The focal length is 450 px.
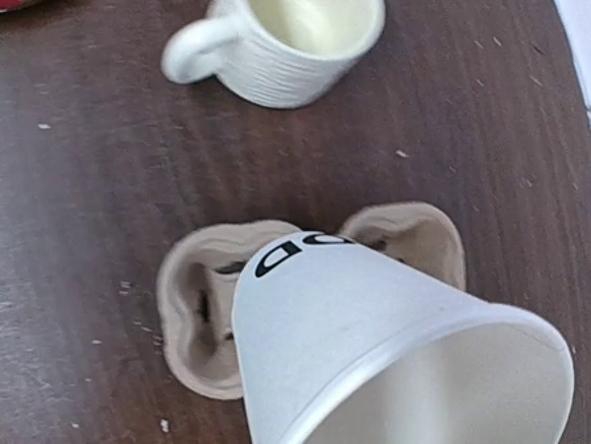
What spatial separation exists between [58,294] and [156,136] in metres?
0.124

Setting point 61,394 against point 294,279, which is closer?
point 294,279

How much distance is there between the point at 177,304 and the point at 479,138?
0.972ft

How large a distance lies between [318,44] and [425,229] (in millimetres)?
152

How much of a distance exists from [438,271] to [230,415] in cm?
18.4

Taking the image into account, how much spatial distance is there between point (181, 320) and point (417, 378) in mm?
150

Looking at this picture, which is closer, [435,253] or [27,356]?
[27,356]

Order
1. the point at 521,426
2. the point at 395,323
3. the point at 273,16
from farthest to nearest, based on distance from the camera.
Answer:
the point at 273,16, the point at 521,426, the point at 395,323

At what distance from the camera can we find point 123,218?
11.03 inches

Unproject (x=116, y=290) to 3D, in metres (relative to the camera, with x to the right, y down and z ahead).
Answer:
(-0.118, 0.044, 0.277)

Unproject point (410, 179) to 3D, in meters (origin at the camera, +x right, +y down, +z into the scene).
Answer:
(0.093, -0.035, 0.353)

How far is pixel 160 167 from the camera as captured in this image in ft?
0.949

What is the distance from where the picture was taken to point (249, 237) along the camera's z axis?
263mm

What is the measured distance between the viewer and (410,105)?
356 millimetres

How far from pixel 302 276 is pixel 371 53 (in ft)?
0.878

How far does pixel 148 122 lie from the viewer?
28.7 cm

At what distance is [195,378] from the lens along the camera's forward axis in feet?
0.817

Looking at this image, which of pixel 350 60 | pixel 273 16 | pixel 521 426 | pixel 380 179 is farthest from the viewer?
pixel 380 179

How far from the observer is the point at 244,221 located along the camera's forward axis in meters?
0.307

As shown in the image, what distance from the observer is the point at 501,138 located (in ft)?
1.280

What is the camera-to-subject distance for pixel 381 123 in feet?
1.134

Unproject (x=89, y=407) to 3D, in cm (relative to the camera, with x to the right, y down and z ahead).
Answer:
(-14.1, 12.7, 26.6)
